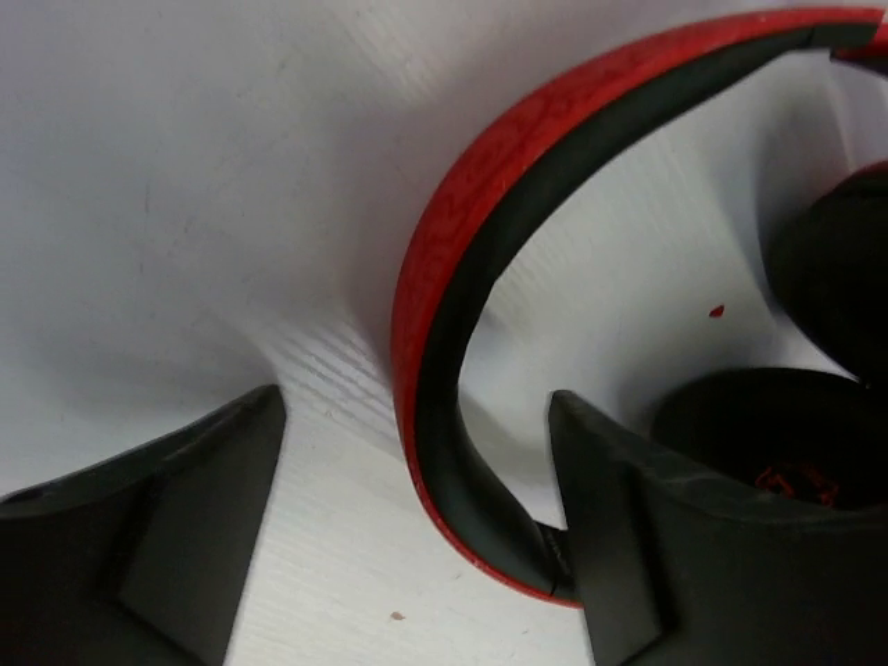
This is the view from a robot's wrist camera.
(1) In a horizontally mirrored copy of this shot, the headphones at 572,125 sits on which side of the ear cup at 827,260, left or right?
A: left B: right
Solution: B
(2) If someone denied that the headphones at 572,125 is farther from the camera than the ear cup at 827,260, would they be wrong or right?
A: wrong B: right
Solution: B
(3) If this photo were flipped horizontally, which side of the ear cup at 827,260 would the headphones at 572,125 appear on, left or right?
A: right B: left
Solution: A
